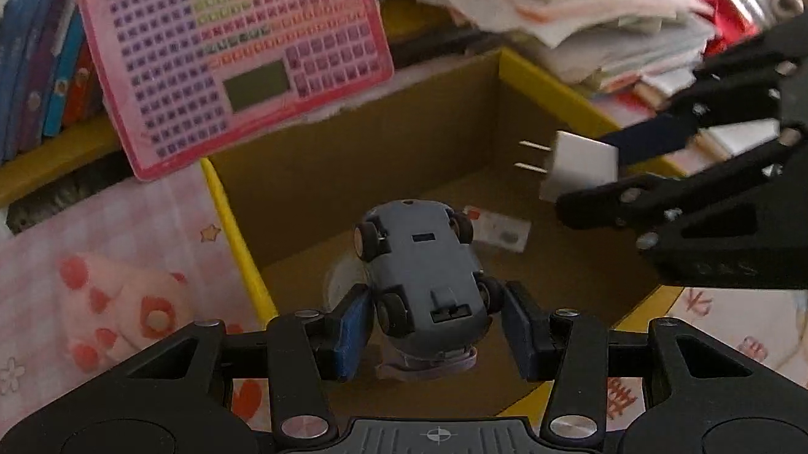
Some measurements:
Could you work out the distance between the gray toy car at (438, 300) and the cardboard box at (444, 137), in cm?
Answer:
About 23.5 cm, straight-line.
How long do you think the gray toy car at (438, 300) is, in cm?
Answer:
5.9 cm or so.
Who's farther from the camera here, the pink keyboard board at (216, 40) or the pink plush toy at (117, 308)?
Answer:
It's the pink keyboard board.
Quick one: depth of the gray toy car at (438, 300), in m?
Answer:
Depth: 0.142 m.
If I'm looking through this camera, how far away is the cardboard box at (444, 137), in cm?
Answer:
I'd estimate 36.4 cm.
